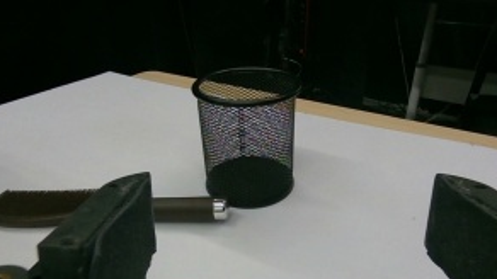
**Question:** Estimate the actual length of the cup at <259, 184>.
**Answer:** 12.4 centimetres

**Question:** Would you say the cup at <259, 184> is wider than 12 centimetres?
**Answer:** no

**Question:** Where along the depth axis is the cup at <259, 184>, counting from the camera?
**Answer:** 31.0 centimetres

